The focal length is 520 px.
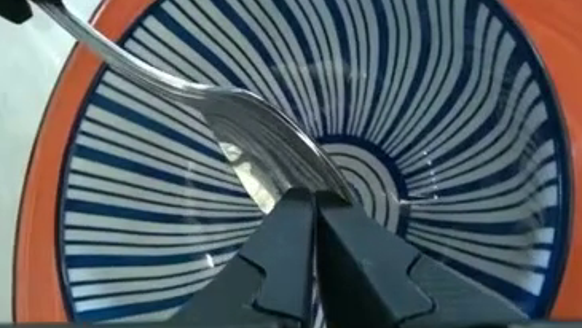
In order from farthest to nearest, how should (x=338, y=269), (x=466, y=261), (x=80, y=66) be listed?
(x=80, y=66), (x=466, y=261), (x=338, y=269)

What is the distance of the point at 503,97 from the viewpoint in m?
0.116

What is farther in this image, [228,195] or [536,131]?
[228,195]

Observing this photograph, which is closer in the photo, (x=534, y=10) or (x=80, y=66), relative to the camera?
(x=534, y=10)

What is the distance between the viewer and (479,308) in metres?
0.064

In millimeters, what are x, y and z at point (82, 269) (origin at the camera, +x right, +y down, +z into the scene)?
(-53, 27, 132)

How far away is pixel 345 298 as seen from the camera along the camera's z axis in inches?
3.35

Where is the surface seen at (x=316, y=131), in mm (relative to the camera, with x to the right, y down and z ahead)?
(8, -10, 163)

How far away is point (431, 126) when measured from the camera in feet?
0.479

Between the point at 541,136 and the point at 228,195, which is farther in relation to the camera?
the point at 228,195

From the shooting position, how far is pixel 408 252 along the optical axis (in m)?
0.079

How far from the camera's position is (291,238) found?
0.082 meters

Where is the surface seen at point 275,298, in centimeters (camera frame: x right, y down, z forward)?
(-0.2, 1.6, 6.4)

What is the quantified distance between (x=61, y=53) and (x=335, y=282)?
0.210m

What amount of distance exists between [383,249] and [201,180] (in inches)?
3.64

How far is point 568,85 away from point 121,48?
12.3 centimetres

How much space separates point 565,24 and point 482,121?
1.78 inches

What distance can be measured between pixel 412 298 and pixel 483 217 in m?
0.073

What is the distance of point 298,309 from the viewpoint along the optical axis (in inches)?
2.46

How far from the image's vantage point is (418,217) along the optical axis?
0.146m

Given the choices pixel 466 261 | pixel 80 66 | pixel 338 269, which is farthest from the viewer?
pixel 80 66

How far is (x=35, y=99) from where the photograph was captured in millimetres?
246

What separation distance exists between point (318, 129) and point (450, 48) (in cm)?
5.0
